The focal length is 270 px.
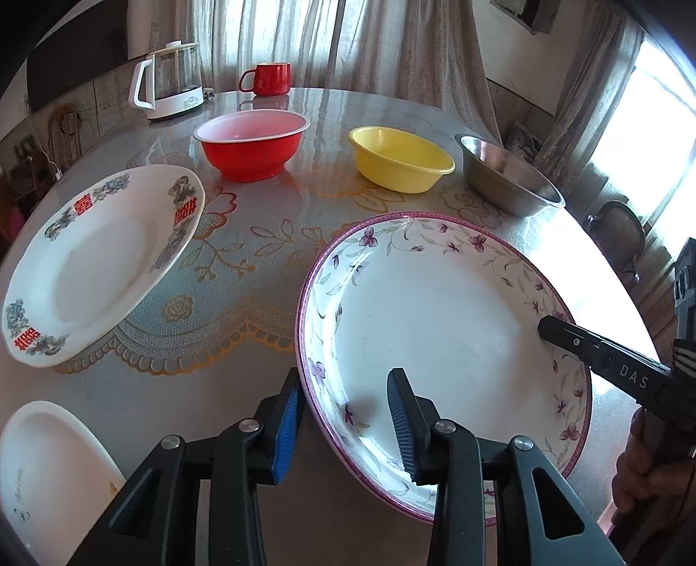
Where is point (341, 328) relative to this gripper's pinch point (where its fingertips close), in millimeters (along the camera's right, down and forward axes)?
(-3, -21, 15)

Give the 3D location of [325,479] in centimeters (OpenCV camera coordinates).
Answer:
(-1.0, 8.0, 10.3)

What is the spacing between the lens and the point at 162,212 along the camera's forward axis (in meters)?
0.16

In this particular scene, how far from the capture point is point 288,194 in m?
0.22

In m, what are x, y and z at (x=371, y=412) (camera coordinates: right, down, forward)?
(0.012, 0.053, 0.124)

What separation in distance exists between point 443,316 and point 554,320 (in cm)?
8.8

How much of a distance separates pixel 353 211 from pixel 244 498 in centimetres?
21.3

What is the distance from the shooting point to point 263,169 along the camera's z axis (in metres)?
0.21

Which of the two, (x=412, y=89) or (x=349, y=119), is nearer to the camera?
(x=349, y=119)

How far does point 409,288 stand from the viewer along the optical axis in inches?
6.66

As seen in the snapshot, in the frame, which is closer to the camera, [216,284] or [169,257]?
[169,257]

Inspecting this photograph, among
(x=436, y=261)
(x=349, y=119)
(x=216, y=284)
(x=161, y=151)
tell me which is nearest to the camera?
(x=216, y=284)

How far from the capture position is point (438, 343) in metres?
0.15

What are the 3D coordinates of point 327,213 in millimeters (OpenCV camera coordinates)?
(-15, -74, 211)

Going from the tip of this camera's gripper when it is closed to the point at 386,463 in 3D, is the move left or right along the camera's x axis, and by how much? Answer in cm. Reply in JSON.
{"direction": "right", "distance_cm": 1.9}

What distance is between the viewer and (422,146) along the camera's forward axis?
26.8 centimetres

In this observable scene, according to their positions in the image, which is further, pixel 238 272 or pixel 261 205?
pixel 261 205

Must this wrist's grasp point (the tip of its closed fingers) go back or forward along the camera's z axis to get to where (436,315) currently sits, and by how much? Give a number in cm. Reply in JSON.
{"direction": "forward", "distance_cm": 3.3}

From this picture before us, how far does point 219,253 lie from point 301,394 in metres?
0.12

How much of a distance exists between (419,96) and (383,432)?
5.861 ft

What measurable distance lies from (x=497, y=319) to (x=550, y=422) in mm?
85

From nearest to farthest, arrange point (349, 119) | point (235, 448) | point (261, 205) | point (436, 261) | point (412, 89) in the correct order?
point (235, 448)
point (436, 261)
point (261, 205)
point (349, 119)
point (412, 89)

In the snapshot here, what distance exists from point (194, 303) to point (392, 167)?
0.20 metres

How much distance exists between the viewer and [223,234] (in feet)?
0.59

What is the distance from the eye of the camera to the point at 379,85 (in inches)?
48.45

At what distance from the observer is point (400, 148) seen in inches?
10.83

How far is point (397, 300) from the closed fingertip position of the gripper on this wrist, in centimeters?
5.9
